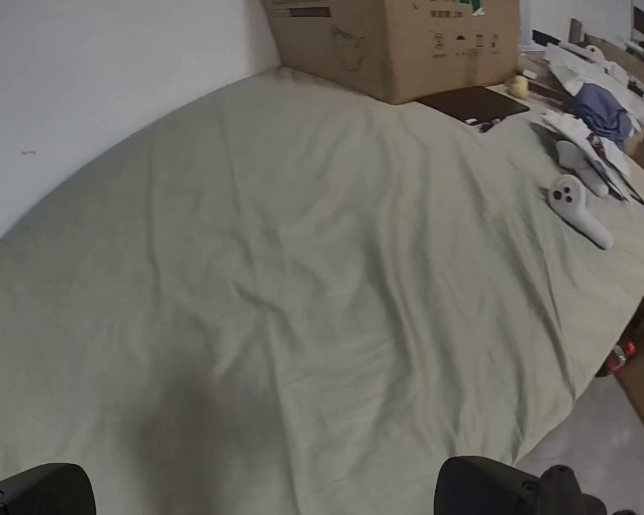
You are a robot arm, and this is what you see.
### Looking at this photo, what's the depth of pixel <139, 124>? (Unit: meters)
Around 0.883 m.

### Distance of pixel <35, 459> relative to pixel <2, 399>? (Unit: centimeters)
Approximately 17.6 cm.

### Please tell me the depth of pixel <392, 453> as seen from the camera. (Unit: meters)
The depth is 0.231 m.

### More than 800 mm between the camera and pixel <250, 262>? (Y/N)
N

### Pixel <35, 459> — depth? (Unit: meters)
The camera is 0.220 m from pixel <35, 459>.

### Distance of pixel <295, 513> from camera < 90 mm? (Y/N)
N

